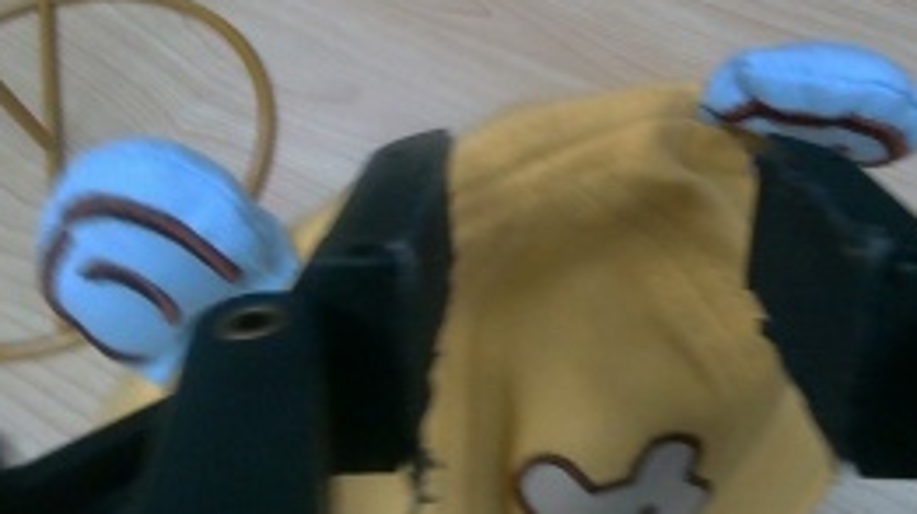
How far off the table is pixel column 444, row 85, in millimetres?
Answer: 0
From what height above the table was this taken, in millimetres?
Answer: 248
